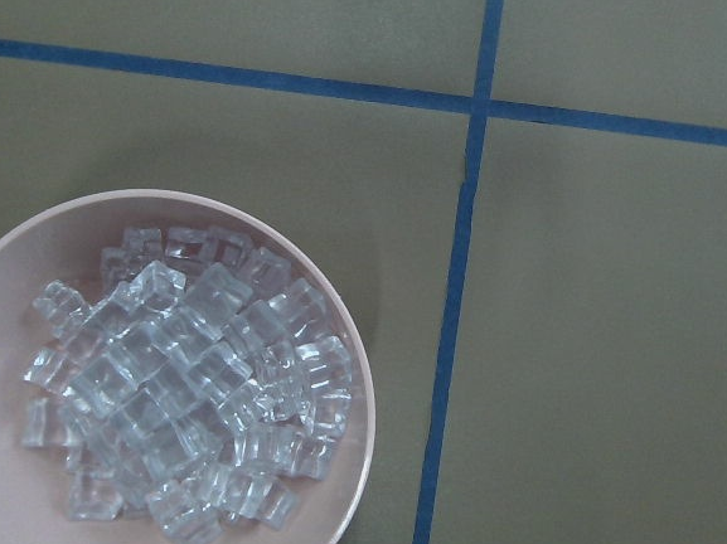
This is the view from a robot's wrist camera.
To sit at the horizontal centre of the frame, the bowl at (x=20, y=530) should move right.
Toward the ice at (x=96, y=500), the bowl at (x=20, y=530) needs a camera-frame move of 24 millimeters to the right, 5 millimeters up and 28 millimeters forward.
